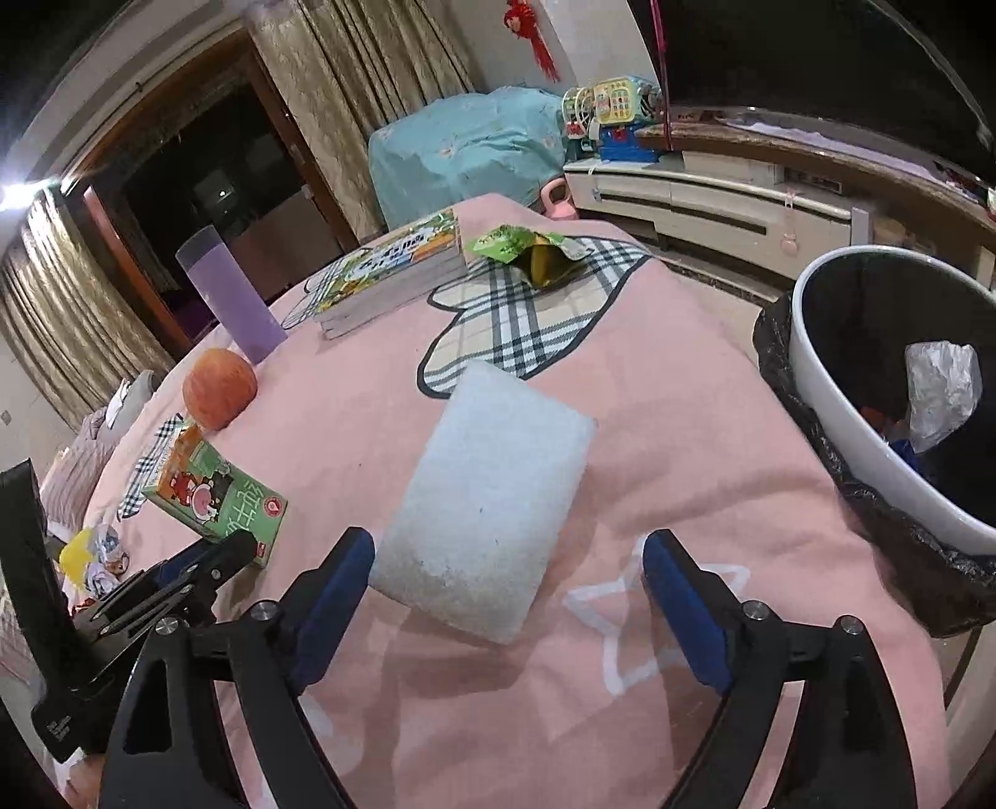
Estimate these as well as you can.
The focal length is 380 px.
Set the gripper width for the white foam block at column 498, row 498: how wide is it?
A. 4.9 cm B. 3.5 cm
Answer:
A.
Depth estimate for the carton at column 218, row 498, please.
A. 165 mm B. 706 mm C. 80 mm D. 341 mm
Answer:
A.
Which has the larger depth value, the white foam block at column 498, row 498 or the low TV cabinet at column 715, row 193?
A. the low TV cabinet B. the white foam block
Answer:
A.
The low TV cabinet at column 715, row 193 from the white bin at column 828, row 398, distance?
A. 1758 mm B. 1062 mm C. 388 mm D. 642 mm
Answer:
B.
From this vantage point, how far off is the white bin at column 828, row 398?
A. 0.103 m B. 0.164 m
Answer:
A.
